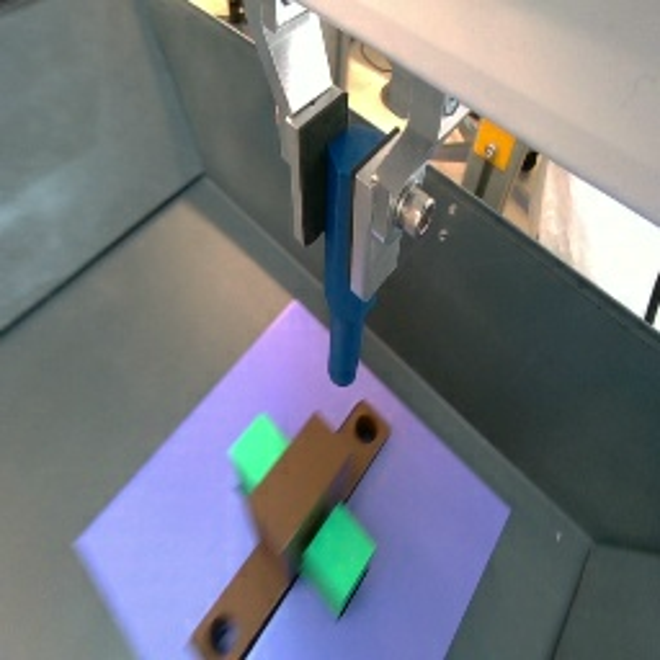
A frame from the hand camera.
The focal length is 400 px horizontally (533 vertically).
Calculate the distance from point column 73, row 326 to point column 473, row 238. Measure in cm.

40.8 centimetres

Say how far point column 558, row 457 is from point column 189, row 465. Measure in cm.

31.2 centimetres

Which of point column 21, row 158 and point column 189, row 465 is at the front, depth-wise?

point column 189, row 465

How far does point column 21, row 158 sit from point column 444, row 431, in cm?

49.3 centimetres

